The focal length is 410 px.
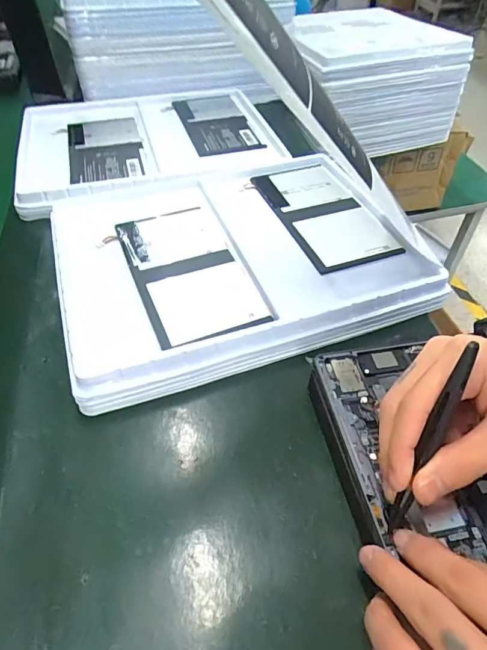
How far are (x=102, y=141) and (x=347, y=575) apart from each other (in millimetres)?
540

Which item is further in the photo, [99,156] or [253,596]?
[99,156]

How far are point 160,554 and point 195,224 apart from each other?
294 mm

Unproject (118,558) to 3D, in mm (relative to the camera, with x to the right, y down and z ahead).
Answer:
(-74, 138, 243)

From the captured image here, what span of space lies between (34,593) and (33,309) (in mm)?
230

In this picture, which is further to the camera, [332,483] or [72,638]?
[332,483]

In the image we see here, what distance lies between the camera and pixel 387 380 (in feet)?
0.99

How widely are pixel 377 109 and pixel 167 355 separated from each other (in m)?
0.58

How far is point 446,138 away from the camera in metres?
0.73

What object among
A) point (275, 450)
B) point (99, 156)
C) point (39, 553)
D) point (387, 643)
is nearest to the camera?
point (387, 643)

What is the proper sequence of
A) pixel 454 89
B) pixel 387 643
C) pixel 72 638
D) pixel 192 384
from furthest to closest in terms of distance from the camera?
pixel 454 89
pixel 192 384
pixel 72 638
pixel 387 643

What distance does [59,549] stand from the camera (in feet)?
0.80

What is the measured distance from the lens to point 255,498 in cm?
26.7

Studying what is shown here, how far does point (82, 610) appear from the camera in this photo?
227 millimetres

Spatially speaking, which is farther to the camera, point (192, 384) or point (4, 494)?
point (192, 384)

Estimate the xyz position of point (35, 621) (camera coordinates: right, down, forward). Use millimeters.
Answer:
(-112, 160, 223)

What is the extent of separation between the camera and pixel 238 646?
219 millimetres

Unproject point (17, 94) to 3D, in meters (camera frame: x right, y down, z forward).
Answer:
(-0.372, -0.378, 0.677)

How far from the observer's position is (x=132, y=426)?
30.3 cm

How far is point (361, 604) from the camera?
0.23 metres

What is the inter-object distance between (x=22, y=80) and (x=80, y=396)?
61.0 cm

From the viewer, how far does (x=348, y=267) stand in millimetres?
380

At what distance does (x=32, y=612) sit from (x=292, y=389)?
0.702ft
